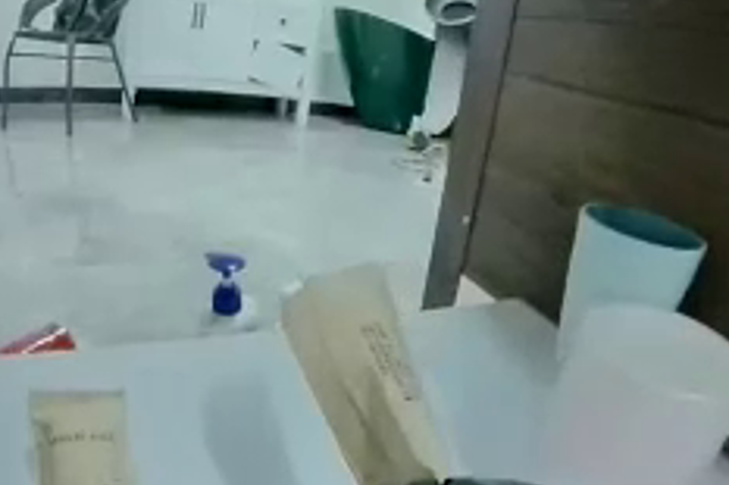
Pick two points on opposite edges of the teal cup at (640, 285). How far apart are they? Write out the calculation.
True span ≈ 7.2 cm
Opposite edges: (569, 272), (686, 294)
Span in pixels = √((686 - 569)² + (294 - 272)²) = 119 px
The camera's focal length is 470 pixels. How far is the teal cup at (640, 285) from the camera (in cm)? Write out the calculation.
Distance from the camera = focal length × true span / span in pixels = 470 × 7.2 / 119 = 28.4 cm
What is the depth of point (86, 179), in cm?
119.6
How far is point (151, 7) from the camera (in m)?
1.903
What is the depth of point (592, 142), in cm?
36.5
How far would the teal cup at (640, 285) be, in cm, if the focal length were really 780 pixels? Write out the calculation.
Distance from the camera = focal length × true span / span in pixels = 780 × 7.2 / 119 = 47.2 cm
